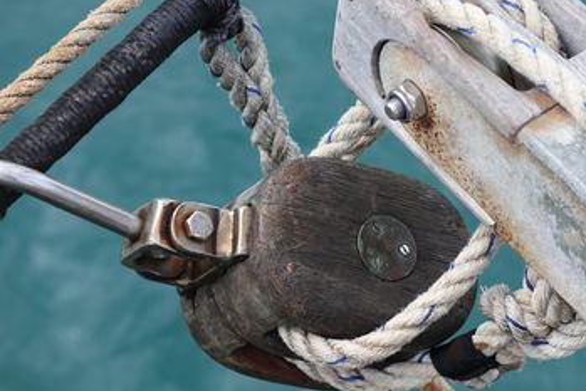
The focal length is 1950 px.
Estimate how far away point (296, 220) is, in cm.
103.3
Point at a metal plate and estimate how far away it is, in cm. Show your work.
Position in the image: (387, 247)
Edges: (371, 217), (403, 277)
Span in the image = √((403 − 371)² + (277 − 217)²) = 68 px
Actual span ≈ 3.7 cm
Distance = focal length × actual span / span in the image = 1950 × 3.7 / 68 = 106.1 cm
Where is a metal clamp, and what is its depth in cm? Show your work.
Position in the image: (187, 242)
Edges: (123, 252), (249, 232)
Span in the image = √((249 − 123)² + (252 − 232)²) = 128 px
Actual span ≈ 6.8 cm
Distance = focal length × actual span / span in the image = 1950 × 6.8 / 128 = 103.6 cm
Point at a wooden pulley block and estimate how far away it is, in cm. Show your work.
Position in the image: (329, 265)
Edges: (192, 333), (450, 205)
Span in the image = √((450 − 192)² + (333 − 205)²) = 288 px
Actual span ≈ 15.5 cm
Distance = focal length × actual span / span in the image = 1950 × 15.5 / 288 = 104.9 cm
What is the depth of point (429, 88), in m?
0.95
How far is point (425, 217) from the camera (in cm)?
108.5
